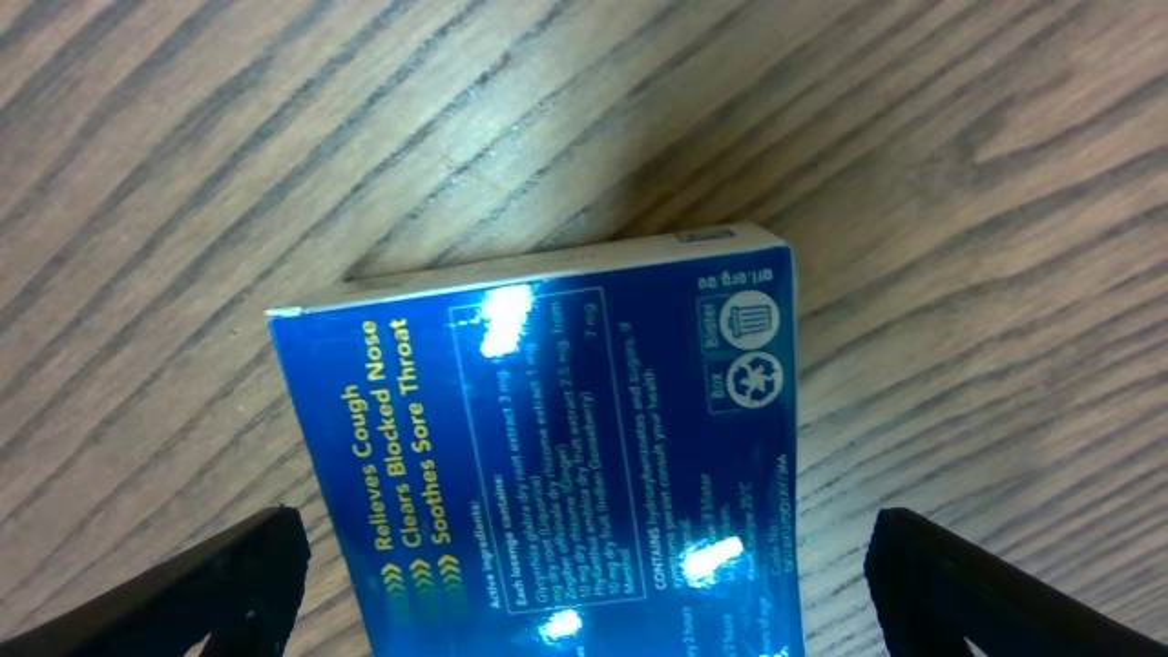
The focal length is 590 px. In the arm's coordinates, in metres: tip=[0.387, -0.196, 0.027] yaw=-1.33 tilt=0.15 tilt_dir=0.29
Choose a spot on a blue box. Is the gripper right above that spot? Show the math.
Blue box: at (544, 393)
Spot straight below the gripper: (577, 529)
Gap right in the picture ≈ -0.005 m
Gap up in the picture ≈ 0.025 m
Picture right, in the arm's axes = (cos(yaw), sin(yaw)) = (cos(-1.33), sin(-1.33)) = (0.238, -0.971)
Picture up, in the arm's axes = (-sin(yaw), cos(yaw)) = (0.971, 0.238)
Move = gap right · picture right + gap up · picture up = -0.005 · (0.238, -0.971) + 0.025 · (0.971, 0.238) = (0.023, 0.011) m
New position = tip + move = (0.387, -0.196) + (0.023, 0.011) = (0.410, -0.185) m
Distance to move = √(0.023² + 0.011²) = 0.025 m
Lined up (within 0.02 m)? 0.025 ≥ 0.02, so no
